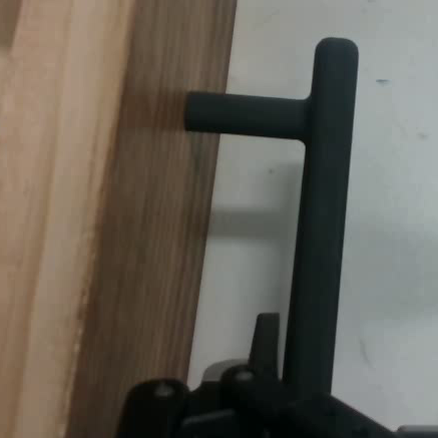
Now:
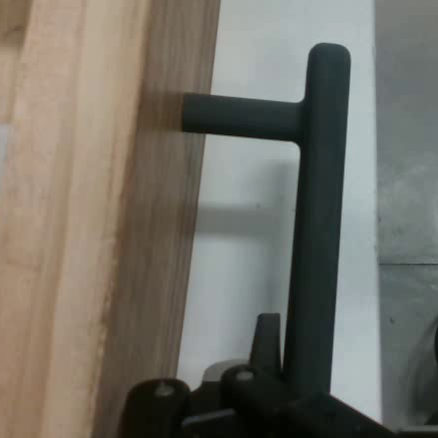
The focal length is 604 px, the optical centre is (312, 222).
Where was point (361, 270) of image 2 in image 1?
out of view
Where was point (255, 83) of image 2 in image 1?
out of view
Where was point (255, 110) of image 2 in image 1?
moved
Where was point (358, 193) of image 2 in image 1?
out of view
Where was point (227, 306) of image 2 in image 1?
out of view
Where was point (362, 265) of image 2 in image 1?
out of view
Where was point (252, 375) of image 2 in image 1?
on the gripper
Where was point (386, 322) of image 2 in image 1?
out of view
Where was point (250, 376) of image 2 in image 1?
on the gripper
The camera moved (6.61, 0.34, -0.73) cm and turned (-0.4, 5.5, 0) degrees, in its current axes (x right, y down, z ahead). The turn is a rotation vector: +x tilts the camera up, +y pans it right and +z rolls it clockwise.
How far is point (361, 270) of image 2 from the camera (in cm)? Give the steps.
In image 1: out of view, so can't triangulate
Depth by eye ≈ 27.2 cm
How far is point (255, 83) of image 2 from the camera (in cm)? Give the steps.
In image 1: out of view, so can't triangulate
Depth by eye ≈ 29.2 cm
